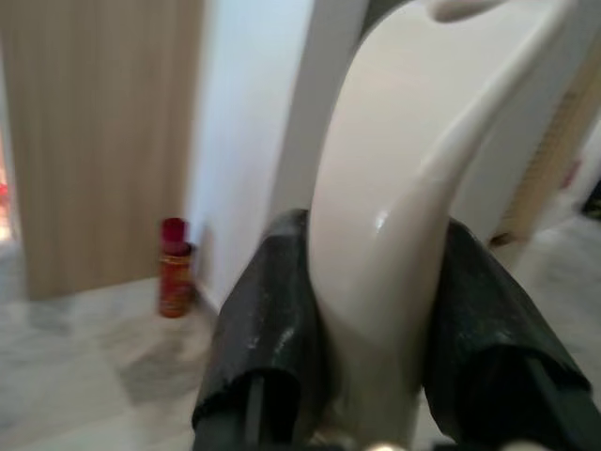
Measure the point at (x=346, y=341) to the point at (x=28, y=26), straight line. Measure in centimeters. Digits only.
107.2

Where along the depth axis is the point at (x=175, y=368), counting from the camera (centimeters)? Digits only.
103.1

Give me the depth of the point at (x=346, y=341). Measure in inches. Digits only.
2.4

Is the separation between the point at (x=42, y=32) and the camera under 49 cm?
No.

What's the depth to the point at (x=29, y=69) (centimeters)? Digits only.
86.4

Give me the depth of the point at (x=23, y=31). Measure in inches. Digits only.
32.7

